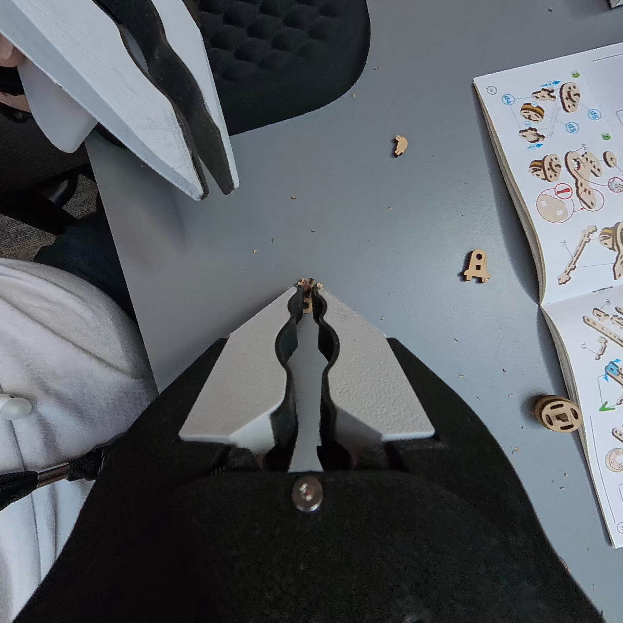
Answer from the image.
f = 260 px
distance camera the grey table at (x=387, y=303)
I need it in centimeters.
16.4 centimeters.
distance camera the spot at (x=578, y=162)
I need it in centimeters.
16.1 centimeters.
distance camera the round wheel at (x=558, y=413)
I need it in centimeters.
15.2 centimeters.
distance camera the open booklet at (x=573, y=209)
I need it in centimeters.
15.7 centimeters.
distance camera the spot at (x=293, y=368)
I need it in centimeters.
16.2 centimeters.
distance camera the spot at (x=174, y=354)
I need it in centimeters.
16.0 centimeters.
